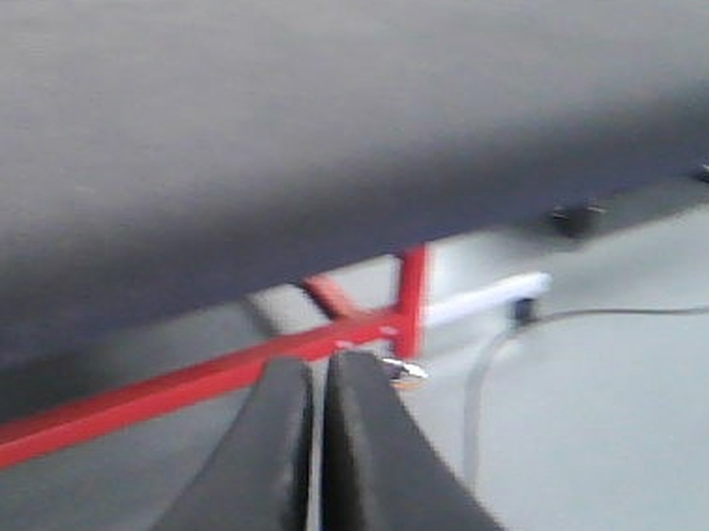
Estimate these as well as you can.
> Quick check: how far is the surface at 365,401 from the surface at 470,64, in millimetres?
643 mm
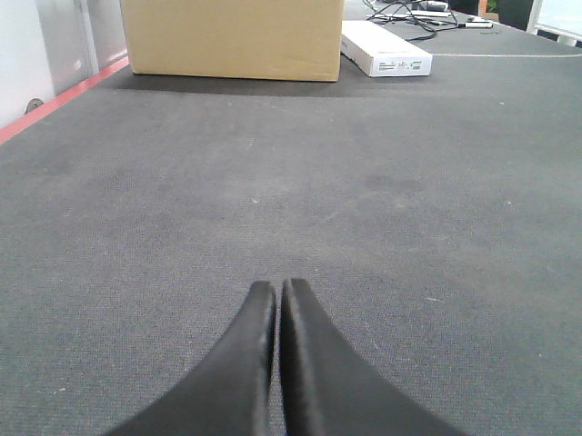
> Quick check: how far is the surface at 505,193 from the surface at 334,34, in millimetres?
541 mm
